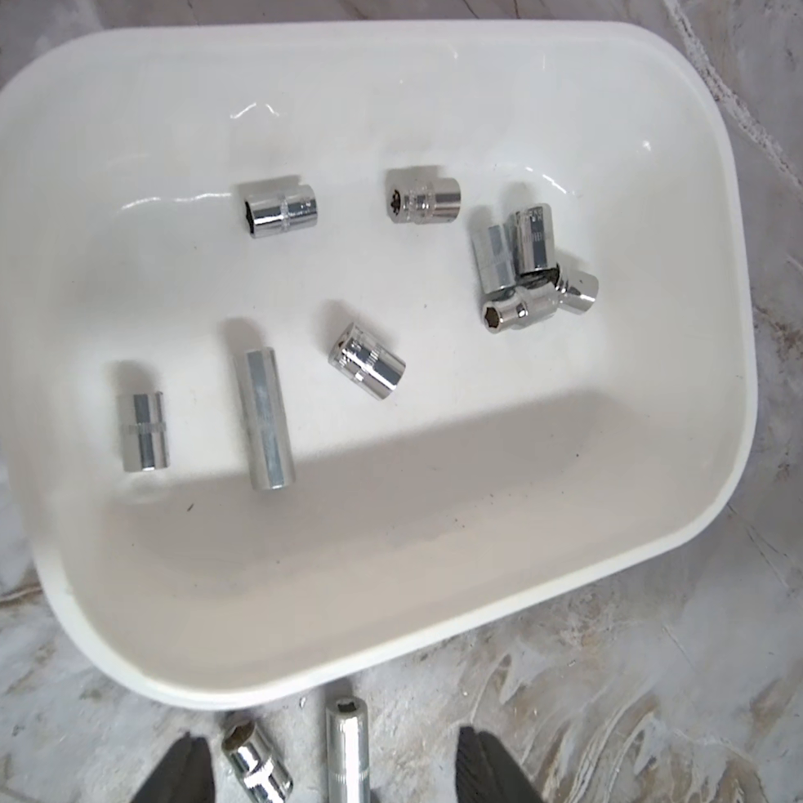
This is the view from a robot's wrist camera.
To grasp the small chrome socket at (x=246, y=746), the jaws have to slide left.
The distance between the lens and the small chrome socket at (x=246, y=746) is 0.203 meters.
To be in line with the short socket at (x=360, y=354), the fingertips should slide 0.008 meters to the right.
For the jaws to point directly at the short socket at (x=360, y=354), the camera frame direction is up.
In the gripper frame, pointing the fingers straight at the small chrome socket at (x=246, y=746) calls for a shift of 0.034 meters to the left and 0.094 meters down.
